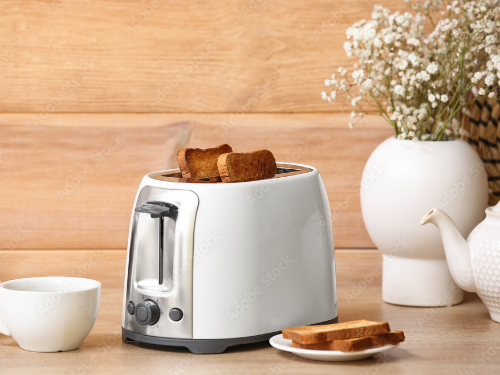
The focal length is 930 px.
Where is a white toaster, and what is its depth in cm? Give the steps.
Location: (228, 260)
Endpoints: (125, 285), (330, 232)
Size in pixels = √((330 − 125)² + (285 − 232)²) = 212 px
True size ≈ 21.1 cm
Distance = focal length × true size ÷ size in pixels = 930 × 21.1 ÷ 212 = 92.6 cm
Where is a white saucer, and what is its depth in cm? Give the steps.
Location: (326, 353)
Endpoints: (271, 344), (396, 346)
Size in pixels = √((396 − 271)² + (346 − 344)²) = 125 px
True size ≈ 12.2 cm
Distance = focal length × true size ÷ size in pixels = 930 × 12.2 ÷ 125 = 90.8 cm
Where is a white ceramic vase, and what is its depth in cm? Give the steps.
Location: (405, 209)
Endpoints: (410, 305), (427, 142)
Size in pixels = √((427 − 410)² + (305 − 142)²) = 164 px
True size ≈ 19.4 cm
Distance = focal length × true size ÷ size in pixels = 930 × 19.4 ÷ 164 = 110.0 cm
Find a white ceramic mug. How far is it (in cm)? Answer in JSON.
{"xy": [44, 311], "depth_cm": 90.4}
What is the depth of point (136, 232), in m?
0.951
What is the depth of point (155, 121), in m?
1.241
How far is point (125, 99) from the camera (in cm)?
123.5
